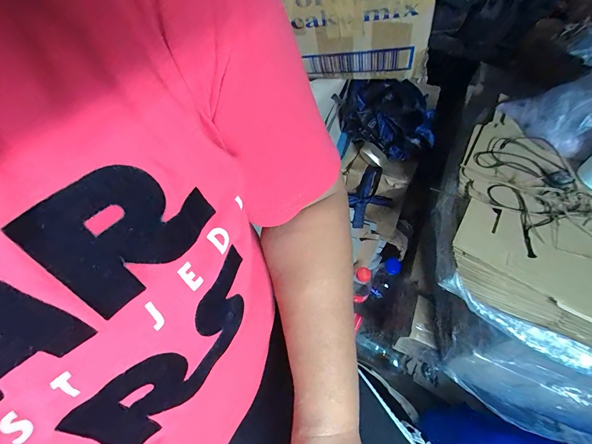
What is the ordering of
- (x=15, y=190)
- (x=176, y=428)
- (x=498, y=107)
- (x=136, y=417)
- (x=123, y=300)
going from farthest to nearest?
(x=498, y=107) → (x=176, y=428) → (x=136, y=417) → (x=123, y=300) → (x=15, y=190)

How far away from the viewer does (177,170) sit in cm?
14.4

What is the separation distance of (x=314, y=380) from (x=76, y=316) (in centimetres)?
17.0

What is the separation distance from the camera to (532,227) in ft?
1.229

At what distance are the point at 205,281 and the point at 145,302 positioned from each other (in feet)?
0.093

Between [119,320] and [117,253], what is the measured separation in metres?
0.028

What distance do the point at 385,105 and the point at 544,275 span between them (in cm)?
33.2

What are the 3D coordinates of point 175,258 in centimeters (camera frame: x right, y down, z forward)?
(-5.6, 1.7, 14.2)

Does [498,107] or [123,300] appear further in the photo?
[498,107]

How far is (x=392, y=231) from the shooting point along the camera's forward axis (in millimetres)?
628

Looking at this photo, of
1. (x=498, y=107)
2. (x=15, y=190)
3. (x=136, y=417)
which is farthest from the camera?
(x=498, y=107)

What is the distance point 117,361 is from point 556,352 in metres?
0.432

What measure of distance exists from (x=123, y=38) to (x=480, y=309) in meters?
0.407

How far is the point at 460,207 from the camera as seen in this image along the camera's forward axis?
40.7 cm

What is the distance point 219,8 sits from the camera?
0.136 m

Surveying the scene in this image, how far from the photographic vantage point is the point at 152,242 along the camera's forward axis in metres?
0.136

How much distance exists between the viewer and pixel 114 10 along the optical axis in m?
0.116

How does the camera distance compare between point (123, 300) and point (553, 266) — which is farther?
point (553, 266)

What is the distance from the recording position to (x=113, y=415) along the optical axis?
0.465ft

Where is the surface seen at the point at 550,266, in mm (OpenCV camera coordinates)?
(291, 51, 348)

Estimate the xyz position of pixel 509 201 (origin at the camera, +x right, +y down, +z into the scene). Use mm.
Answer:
(275, -26, 392)

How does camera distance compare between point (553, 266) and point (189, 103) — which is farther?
point (553, 266)

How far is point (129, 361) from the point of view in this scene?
13.5 cm
